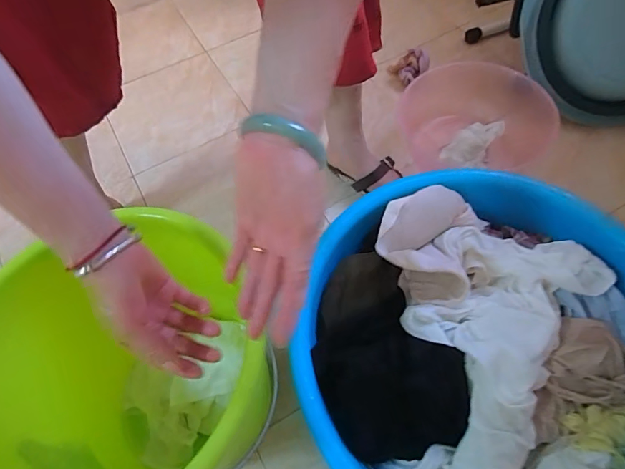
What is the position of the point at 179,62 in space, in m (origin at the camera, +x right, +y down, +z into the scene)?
(-0.350, -0.452, 1.061)

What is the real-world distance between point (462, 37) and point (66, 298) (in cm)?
107.3

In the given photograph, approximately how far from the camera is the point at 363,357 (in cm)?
49.5

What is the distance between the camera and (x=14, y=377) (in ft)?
1.536

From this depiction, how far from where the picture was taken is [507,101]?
863mm

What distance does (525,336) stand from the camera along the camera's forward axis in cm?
45.0

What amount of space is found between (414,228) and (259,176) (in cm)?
30.1

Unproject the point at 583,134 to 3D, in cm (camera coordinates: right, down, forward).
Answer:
(56.8, -21.0, 85.1)

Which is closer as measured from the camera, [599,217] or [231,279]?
[231,279]

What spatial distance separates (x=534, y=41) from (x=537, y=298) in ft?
1.985

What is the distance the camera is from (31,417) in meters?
0.466

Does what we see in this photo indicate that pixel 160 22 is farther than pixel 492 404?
Yes

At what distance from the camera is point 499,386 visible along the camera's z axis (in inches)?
17.07

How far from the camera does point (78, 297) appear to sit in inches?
25.71

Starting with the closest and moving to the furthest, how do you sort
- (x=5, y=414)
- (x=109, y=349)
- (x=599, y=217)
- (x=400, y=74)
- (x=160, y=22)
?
(x=5, y=414) → (x=599, y=217) → (x=109, y=349) → (x=400, y=74) → (x=160, y=22)

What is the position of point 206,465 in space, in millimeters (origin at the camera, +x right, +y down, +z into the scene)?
(-90, 195, 337)

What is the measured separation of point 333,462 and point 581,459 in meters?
0.287

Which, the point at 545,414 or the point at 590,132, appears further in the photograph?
the point at 590,132

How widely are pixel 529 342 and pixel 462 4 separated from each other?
1.131 m

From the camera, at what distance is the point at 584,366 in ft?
1.559

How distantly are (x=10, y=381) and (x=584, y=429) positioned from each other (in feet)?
2.196

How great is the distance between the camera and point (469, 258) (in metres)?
0.531

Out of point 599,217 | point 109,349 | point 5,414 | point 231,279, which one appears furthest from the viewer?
point 109,349
